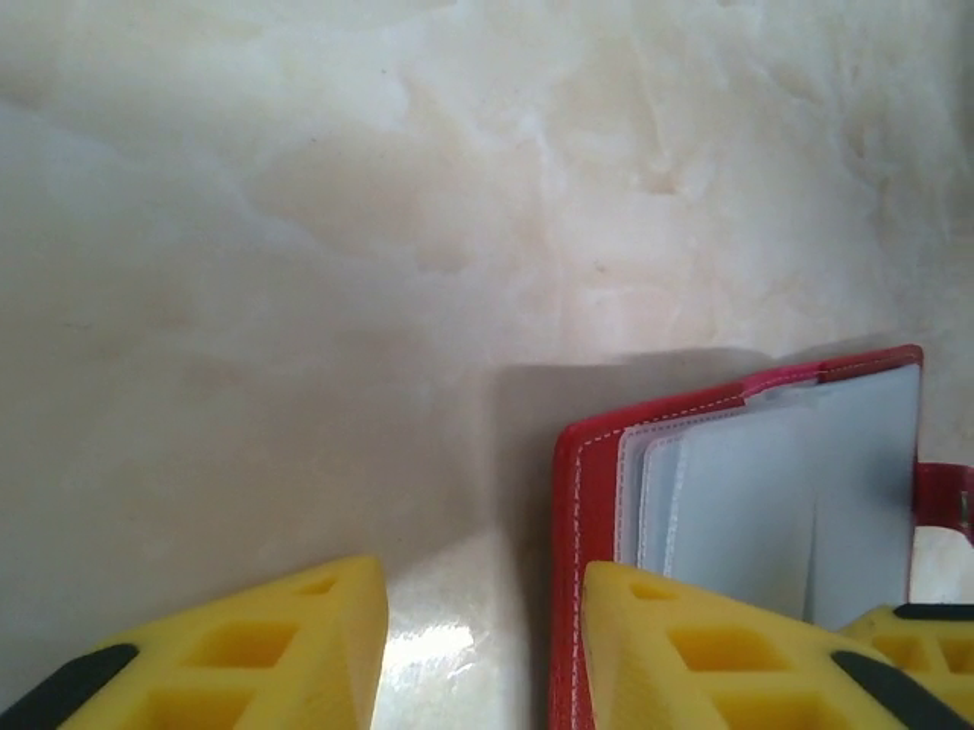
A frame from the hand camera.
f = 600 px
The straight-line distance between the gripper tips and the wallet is 7.6 centimeters.
